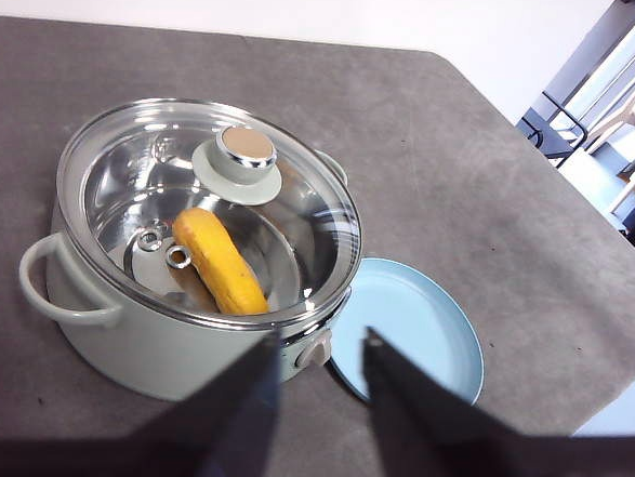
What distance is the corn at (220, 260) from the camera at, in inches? 16.0in.
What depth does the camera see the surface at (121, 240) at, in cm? 42.3cm.
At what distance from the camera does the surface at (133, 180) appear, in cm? 42.5cm.
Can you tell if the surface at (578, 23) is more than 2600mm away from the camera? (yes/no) No.
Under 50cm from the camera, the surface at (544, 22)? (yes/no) No.
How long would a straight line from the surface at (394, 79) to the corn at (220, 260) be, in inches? 27.7in.
